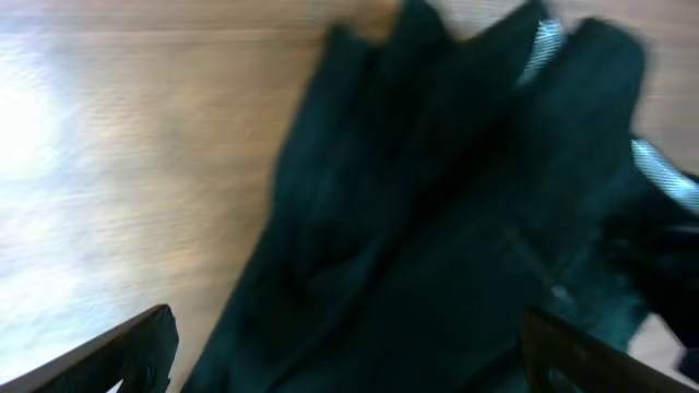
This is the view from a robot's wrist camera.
(1) Is it the point at (x=346, y=261) or the point at (x=55, y=199) that's farther from the camera? Answer in a sentence.
Solution: The point at (x=346, y=261) is the farther one.
(2) Is the point at (x=264, y=166) in excess of 7.1 centimetres from the lens? Reply YES or NO.
Solution: YES
(3) So how far away from us is the point at (x=271, y=234) in this picture? Measure in cm. Round it. Tell me briefly.
Solution: Close to 17 centimetres.
(4) How far from the point at (x=445, y=250) is the point at (x=105, y=61)? Measure in cm. Round it. Answer in a sentence.
Solution: I'd say 18 centimetres.
(5) For the log: distance between the point at (x=271, y=234) and the point at (x=264, y=166)? Measure in cm. Round it. Tell me briefly.
Solution: Looks like 3 centimetres.
(6) Along the viewing direction, how far away is the point at (x=445, y=250)? Measure in cm. Round it. Answer in a sentence.
Solution: Its depth is about 20 centimetres.
(7) Which one is less deep in the scene, the point at (x=668, y=134) or the point at (x=105, y=61)? Answer in a sentence.
Solution: It looks like the point at (x=105, y=61) is nearer.
